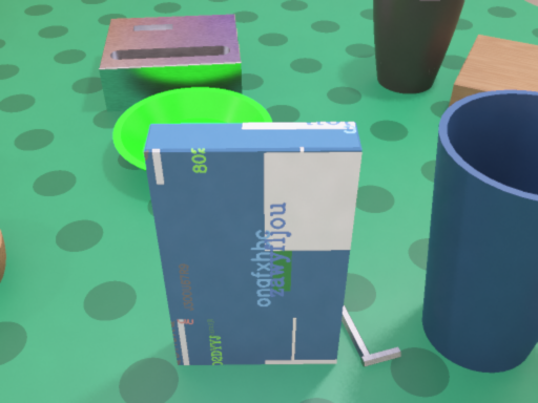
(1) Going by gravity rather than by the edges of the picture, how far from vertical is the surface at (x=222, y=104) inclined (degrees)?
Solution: 39
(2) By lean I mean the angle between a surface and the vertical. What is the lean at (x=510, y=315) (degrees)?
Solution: 6
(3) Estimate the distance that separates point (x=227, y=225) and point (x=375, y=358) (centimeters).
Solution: 10.3
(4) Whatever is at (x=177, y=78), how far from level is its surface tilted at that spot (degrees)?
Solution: 90
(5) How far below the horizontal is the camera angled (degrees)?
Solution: 40
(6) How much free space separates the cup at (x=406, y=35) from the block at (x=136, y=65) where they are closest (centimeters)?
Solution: 9.9
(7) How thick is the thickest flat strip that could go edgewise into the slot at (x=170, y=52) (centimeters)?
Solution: 1.5
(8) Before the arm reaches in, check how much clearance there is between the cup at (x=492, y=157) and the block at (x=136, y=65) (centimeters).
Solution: 20.5
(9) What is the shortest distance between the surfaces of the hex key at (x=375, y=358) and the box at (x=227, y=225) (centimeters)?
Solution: 0.6
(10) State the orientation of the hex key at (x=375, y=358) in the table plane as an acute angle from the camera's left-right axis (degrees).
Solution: 73
